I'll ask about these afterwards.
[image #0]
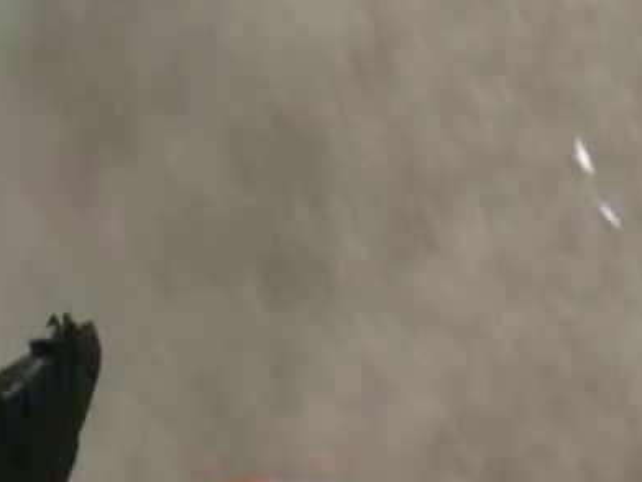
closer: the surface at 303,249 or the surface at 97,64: surface at 303,249
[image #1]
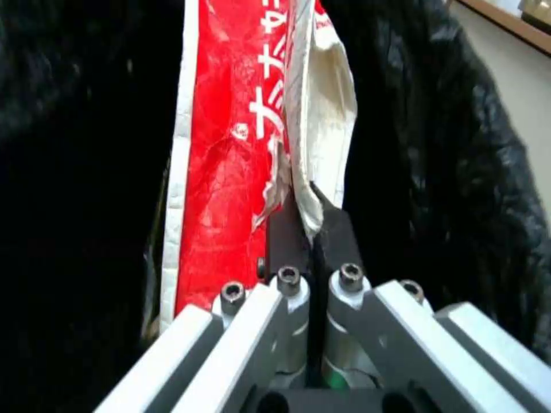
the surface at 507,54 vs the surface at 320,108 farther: surface at 507,54
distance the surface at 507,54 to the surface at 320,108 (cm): 48.5
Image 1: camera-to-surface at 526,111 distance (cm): 41.6
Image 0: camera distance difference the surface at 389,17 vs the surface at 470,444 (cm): 11.6
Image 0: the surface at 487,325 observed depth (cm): 44.7
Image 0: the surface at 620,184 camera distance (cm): 45.8
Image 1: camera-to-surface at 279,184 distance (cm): 13.7
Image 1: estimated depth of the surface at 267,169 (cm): 13.9
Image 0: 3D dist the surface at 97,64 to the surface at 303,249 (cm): 19.9
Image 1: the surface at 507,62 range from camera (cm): 44.7
